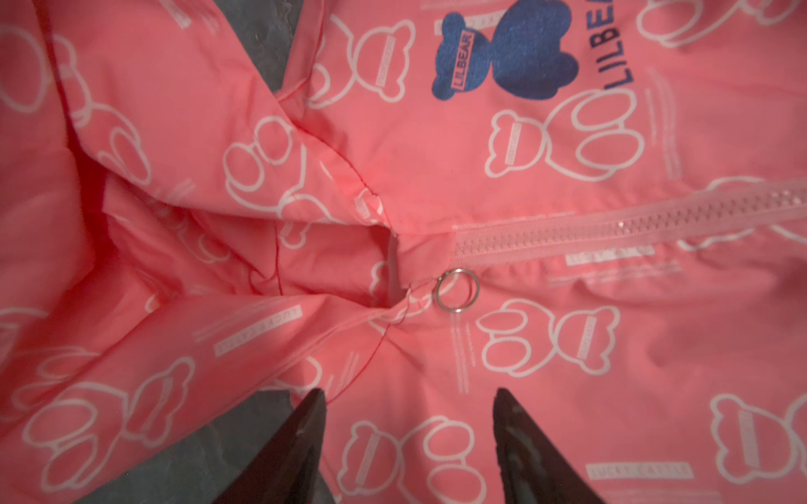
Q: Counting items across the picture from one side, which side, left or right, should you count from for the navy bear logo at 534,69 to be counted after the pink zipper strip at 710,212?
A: Right
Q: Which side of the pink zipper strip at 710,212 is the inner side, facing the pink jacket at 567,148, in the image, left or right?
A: Left
